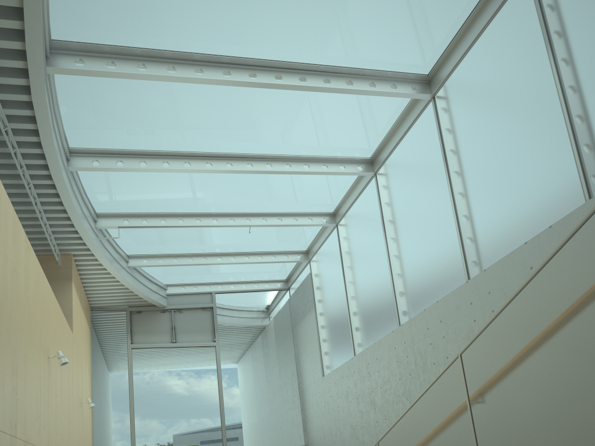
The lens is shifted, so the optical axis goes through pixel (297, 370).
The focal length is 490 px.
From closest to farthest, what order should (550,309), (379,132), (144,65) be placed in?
(550,309), (144,65), (379,132)

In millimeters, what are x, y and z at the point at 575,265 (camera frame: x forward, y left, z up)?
(2484, -1399, 529)

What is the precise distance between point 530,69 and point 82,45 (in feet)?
14.5

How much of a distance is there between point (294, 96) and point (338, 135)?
112 cm

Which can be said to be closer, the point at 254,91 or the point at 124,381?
the point at 254,91

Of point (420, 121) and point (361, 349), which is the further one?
point (361, 349)

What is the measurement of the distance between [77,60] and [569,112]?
477 cm

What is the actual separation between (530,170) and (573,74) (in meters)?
0.82

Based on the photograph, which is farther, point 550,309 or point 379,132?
point 379,132

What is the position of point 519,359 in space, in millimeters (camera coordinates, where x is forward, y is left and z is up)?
(2882, -1294, 67)

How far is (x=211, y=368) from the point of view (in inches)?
458

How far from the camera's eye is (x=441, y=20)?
5402mm

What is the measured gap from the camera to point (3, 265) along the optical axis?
4053 mm

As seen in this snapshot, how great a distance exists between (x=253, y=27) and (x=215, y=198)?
11.0 feet

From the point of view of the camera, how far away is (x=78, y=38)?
4.88m

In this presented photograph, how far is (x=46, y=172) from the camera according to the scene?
240 inches

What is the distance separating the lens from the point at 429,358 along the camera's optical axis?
6556 mm

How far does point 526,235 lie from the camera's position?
4892mm

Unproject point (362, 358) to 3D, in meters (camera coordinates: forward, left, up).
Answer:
(8.54, -1.13, 0.21)

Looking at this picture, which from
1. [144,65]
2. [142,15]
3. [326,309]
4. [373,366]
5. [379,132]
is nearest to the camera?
[142,15]

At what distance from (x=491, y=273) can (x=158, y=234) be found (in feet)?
20.5

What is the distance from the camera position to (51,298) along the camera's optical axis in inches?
244

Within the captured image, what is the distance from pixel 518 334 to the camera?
288 cm
